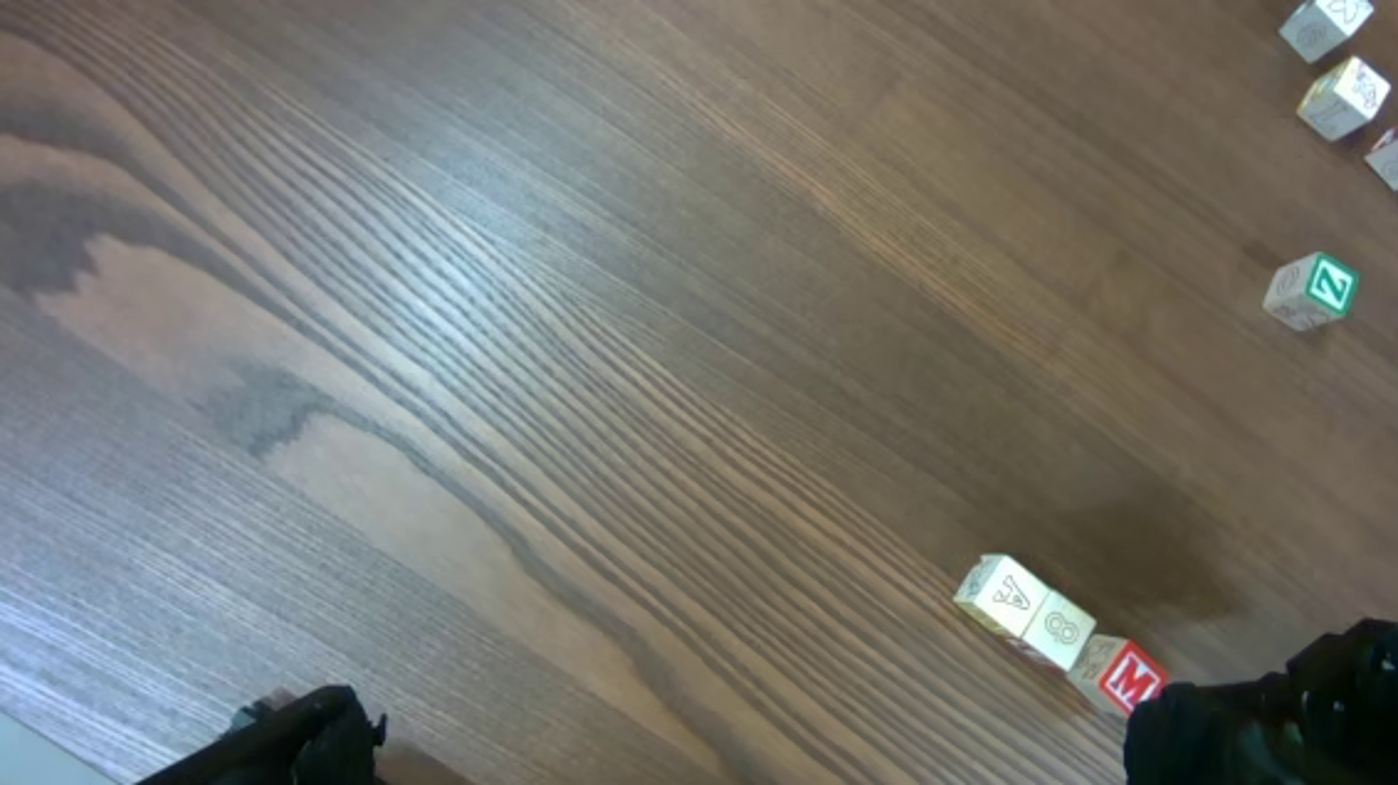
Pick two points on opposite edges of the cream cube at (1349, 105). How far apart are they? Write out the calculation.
Physical size ~ 3.8 cm
Opposite edges: (1322, 78), (1366, 122)
Apparent size = sqrt((1366 - 1322)**2 + (122 - 78)**2) = 62 px
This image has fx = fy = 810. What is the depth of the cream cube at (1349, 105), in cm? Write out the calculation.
Depth = focal length * physical size / apparent size = 810 * 3.8 / 62 = 49.6 cm
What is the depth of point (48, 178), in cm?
36.8
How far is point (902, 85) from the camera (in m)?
0.46
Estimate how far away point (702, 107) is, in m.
0.43
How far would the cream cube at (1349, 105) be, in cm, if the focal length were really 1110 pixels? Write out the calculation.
Depth = focal length * physical size / apparent size = 1110 * 3.8 / 62 = 68.0 cm
